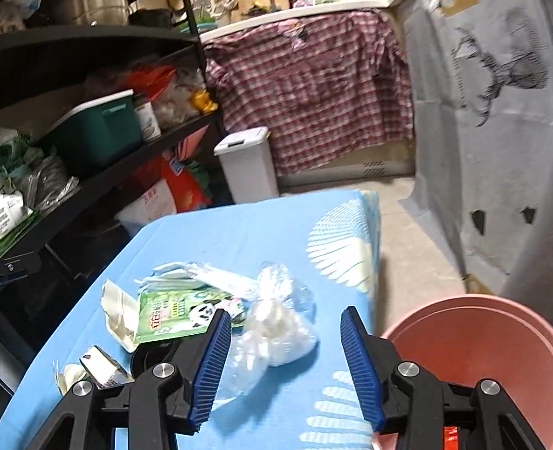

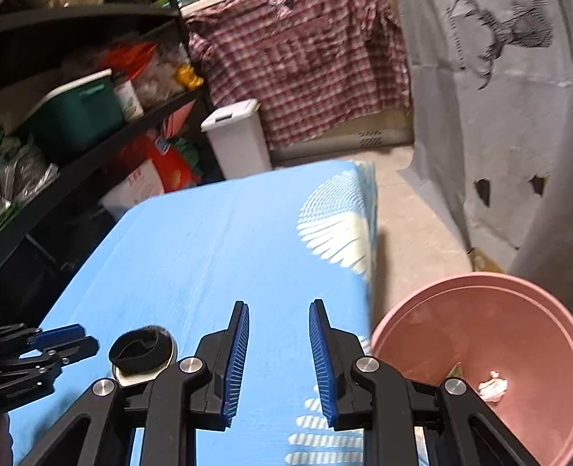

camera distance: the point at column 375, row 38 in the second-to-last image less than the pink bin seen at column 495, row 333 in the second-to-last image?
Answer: nope
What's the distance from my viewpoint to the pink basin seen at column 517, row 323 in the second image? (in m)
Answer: Roughly 0.254 metres.
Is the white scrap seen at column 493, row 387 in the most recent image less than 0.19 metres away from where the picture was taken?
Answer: nope
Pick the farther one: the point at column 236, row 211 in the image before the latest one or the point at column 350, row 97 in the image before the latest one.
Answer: The point at column 350, row 97 in the image before the latest one, I'd say.
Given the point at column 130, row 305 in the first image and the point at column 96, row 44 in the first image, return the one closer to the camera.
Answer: Pretty sure it's the point at column 130, row 305 in the first image.
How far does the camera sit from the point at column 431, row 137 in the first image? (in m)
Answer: The camera is 0.805 metres from the point at column 431, row 137 in the first image.
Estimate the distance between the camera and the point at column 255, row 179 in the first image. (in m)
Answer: I'd say 1.116 metres.
